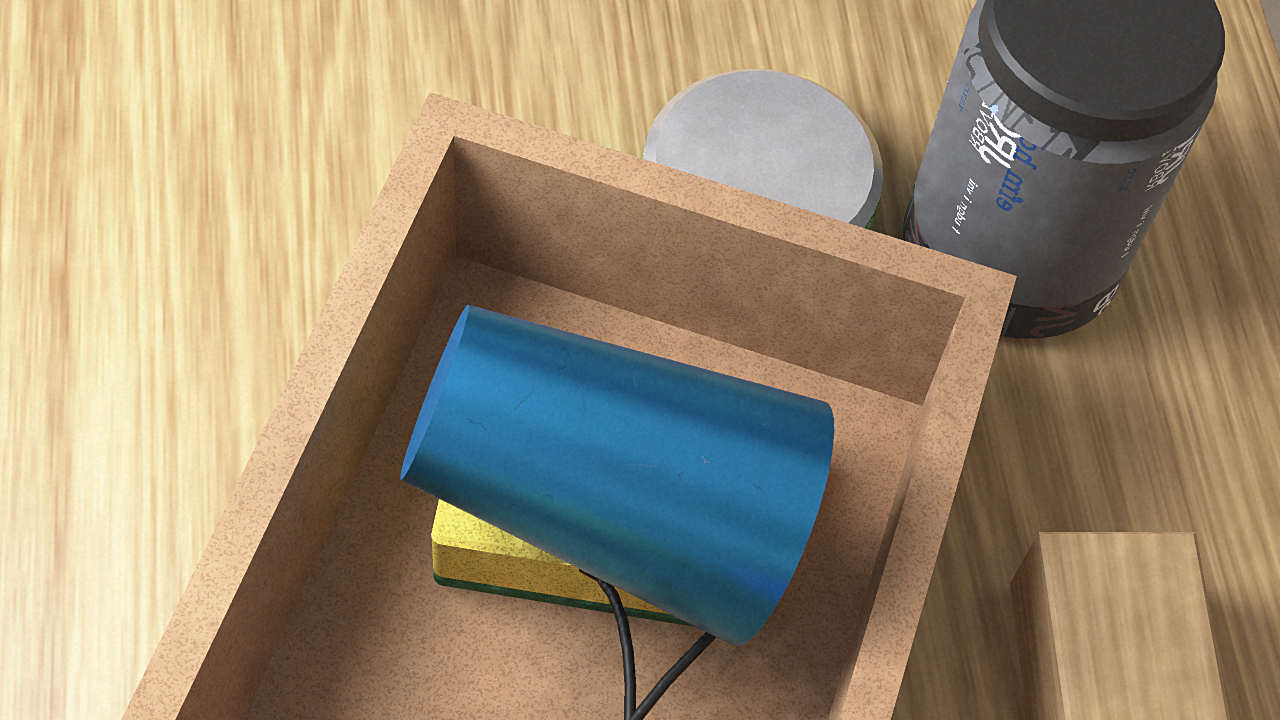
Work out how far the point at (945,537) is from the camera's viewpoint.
about 0.683 meters

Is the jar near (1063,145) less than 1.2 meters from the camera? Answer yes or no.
yes

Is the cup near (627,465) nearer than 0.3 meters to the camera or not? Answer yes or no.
no

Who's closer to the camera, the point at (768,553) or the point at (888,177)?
the point at (768,553)

